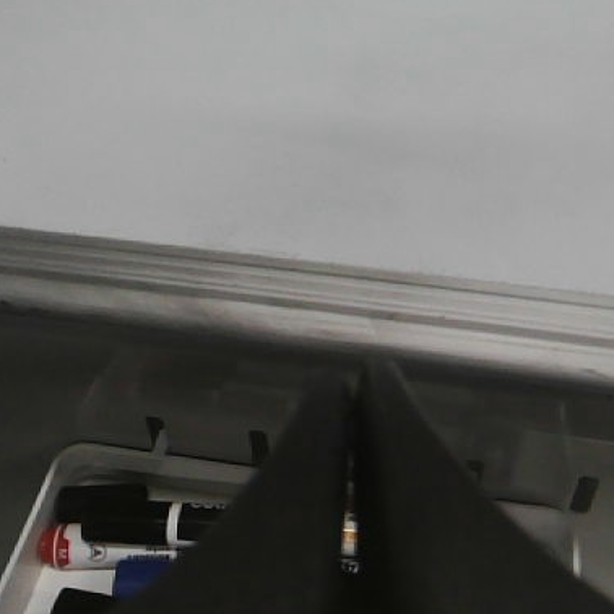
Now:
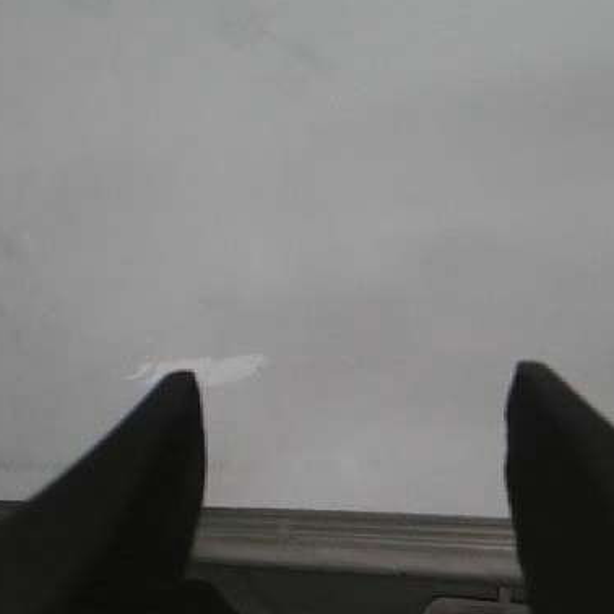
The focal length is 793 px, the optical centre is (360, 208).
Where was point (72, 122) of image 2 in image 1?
out of view
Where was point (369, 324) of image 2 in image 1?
out of view
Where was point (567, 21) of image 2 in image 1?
out of view
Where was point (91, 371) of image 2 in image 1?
out of view
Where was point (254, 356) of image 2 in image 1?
out of view
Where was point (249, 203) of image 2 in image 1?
out of view
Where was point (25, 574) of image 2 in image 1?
on the gripper
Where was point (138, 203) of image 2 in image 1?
out of view
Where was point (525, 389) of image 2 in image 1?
on the gripper
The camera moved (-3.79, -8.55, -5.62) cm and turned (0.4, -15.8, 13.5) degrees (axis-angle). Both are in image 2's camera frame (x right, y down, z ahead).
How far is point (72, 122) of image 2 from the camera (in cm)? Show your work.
In image 1: out of view, so can't triangulate
Depth ≈ 33.3 cm
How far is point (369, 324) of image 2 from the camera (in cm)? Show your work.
In image 1: out of view, so can't triangulate
Depth ≈ 28.0 cm
